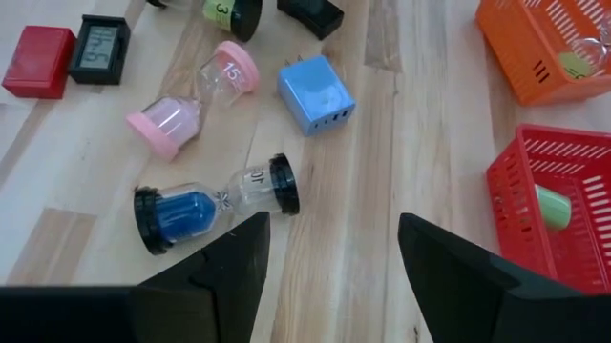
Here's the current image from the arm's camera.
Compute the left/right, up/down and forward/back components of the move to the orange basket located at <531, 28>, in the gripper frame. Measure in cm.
Right: 19.2 cm, up: 8.0 cm, forward: 20.9 cm
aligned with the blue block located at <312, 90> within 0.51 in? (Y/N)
N
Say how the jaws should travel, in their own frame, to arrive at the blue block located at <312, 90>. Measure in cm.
Left: 0.5 cm, up: 2.9 cm, forward: 16.6 cm
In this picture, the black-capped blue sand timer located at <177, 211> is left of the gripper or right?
Left
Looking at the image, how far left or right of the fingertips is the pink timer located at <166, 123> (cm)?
Left: 11.0 cm
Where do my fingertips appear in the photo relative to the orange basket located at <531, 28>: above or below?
Below
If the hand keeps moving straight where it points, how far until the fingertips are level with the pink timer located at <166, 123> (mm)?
Around 122 mm
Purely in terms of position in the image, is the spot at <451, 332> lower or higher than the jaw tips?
Lower
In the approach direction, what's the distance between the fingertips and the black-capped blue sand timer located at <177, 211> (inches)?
Around 3.1 in
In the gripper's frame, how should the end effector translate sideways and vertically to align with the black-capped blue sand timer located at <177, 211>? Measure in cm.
Left: 9.3 cm, down: 3.7 cm
